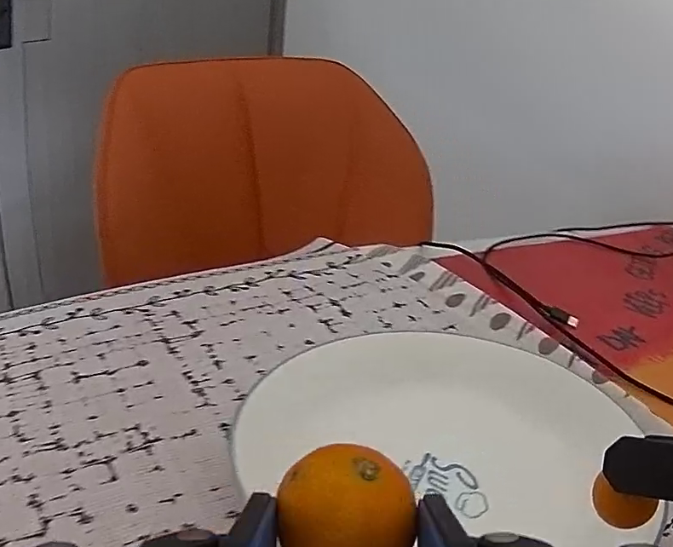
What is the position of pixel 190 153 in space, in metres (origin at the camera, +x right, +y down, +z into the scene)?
(-0.175, -0.147, 0.743)

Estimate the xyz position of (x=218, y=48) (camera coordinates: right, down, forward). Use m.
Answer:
(-0.322, -0.626, 1.652)

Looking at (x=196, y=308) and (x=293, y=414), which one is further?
(x=196, y=308)

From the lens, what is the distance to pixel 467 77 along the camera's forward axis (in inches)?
46.31

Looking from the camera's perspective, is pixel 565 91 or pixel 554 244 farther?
pixel 565 91

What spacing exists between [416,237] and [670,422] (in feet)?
1.74

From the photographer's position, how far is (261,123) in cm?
83.0

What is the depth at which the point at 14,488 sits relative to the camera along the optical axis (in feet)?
0.89

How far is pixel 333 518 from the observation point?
0.13 meters

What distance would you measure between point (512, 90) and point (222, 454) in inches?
37.85

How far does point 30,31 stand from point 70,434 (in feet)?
4.58

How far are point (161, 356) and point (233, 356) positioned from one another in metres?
0.05

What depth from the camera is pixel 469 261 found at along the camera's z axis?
59.9 centimetres

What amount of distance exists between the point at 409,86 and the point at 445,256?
81.1 centimetres

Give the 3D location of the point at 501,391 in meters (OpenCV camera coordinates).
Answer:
(0.095, 0.066, 0.350)

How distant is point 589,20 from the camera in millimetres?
915

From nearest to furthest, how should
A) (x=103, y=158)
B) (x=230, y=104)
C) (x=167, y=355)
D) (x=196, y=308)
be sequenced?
(x=167, y=355), (x=196, y=308), (x=103, y=158), (x=230, y=104)

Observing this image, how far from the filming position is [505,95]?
43.56 inches

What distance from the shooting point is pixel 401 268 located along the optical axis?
0.56 meters

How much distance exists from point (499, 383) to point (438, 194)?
3.248 feet

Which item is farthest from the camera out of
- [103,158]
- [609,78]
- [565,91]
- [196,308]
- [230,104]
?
[565,91]

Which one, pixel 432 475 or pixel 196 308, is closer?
pixel 432 475

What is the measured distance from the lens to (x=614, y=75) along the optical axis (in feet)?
2.95
